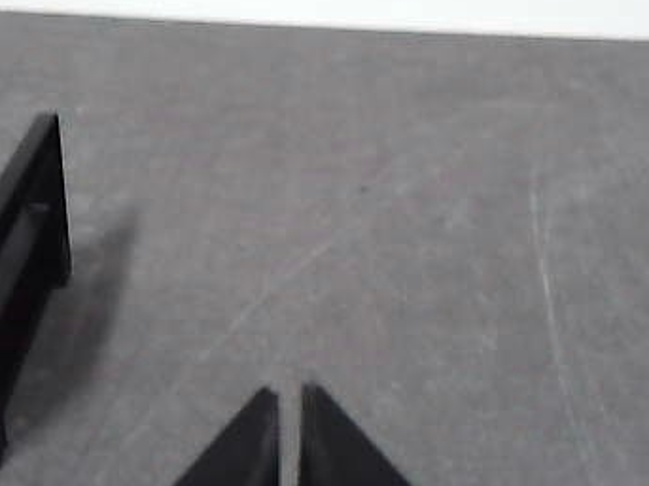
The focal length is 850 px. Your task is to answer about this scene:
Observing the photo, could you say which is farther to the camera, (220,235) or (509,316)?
(220,235)

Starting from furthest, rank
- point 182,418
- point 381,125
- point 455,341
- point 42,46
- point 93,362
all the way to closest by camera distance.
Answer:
1. point 42,46
2. point 381,125
3. point 455,341
4. point 93,362
5. point 182,418

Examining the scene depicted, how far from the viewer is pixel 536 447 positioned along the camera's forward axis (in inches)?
12.27

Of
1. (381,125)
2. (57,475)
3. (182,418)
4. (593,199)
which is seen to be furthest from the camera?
(381,125)

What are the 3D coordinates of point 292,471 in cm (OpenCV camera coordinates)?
(-1.1, 7.6, 28.8)

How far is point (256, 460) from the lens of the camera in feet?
0.321

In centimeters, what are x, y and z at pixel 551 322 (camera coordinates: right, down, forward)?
(9.8, 3.4, 37.7)

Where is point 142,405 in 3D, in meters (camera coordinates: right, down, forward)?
(-0.066, 0.060, 0.312)

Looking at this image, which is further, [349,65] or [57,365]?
[349,65]

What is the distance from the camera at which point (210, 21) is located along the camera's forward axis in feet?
2.302

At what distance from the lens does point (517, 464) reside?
11.95 inches

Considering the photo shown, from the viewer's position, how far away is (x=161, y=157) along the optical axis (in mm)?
483

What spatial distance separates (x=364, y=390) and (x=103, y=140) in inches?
9.81

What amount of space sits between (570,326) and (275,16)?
0.427 m

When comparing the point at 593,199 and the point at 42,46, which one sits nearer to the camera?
the point at 593,199

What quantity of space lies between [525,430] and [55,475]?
0.543 feet

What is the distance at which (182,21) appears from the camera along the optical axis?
696mm

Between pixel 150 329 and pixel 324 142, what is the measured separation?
206mm

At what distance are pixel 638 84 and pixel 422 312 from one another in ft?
1.197

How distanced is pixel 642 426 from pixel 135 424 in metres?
0.186

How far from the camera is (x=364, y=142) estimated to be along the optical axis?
521 millimetres

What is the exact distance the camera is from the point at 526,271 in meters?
0.410

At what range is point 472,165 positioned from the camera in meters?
0.503
